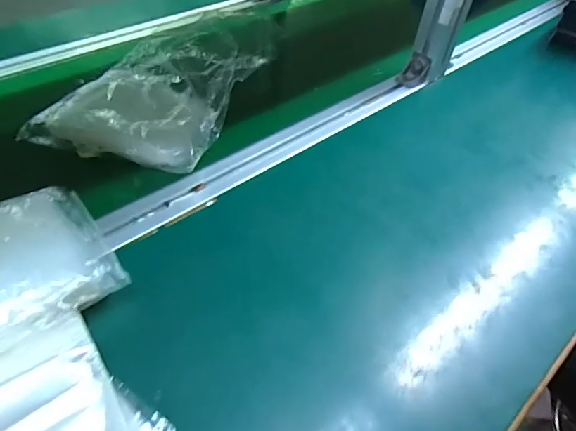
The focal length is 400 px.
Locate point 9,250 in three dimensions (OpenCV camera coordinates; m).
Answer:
(-0.199, 0.025, 0.287)

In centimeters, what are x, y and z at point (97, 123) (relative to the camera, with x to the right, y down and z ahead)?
(-18.9, -9.1, 39.9)

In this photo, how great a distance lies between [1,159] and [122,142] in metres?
0.309

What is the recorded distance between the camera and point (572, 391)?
0.685 meters

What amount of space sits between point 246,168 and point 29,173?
392mm

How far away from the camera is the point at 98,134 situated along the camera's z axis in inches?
15.63

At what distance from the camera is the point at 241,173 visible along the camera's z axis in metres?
0.431

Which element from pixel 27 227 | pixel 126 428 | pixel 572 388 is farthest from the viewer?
pixel 572 388

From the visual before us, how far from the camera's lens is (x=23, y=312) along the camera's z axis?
27.2cm

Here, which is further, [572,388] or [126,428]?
[572,388]

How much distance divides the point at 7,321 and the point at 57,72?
42.3cm

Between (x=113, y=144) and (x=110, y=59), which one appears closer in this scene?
(x=113, y=144)

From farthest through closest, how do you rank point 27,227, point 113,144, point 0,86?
point 0,86 → point 113,144 → point 27,227

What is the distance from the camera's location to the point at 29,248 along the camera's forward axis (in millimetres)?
295

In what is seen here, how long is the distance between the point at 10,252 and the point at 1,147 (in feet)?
1.259

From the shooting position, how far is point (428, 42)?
53.2 cm

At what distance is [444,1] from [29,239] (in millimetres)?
514

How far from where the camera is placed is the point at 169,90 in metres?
0.486

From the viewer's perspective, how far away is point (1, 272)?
27.2cm

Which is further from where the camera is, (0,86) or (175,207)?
(0,86)

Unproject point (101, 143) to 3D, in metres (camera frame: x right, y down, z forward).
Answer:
(-0.184, -0.072, 0.398)

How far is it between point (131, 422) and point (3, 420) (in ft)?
0.247

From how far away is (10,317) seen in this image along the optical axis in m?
0.268
